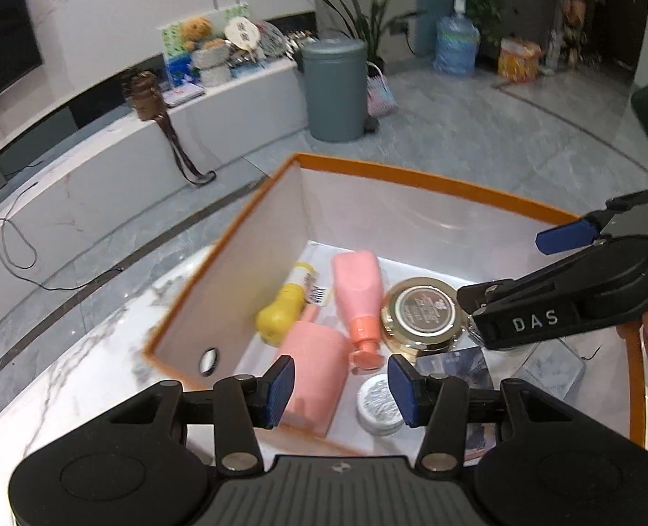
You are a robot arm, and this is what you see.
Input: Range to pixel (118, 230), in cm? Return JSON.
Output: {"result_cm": 109.5}
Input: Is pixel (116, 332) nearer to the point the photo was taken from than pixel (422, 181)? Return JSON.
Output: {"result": false}
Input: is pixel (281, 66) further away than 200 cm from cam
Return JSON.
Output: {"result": false}
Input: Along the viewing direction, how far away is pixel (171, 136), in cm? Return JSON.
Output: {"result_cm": 104.4}
